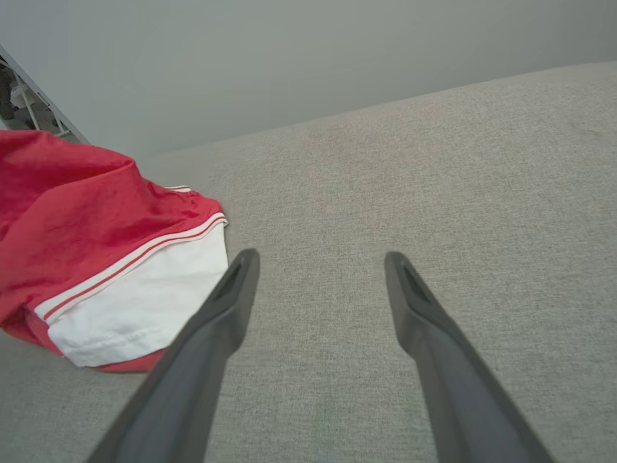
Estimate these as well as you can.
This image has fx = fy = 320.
I need to know which is nearer the camera, the spot at <534, 337> or the spot at <433, 403>.
spot at <433, 403>
Which is the closer of the two, the spot at <265, 79> or the spot at <7, 242>?
spot at <7, 242>
Quick one: depth of the spot at <353, 52>? In inches, please. Number only.
20.6
Okay, the spot at <441, 147> versus the spot at <333, 97>: which one's closer to the camera?
spot at <441, 147>
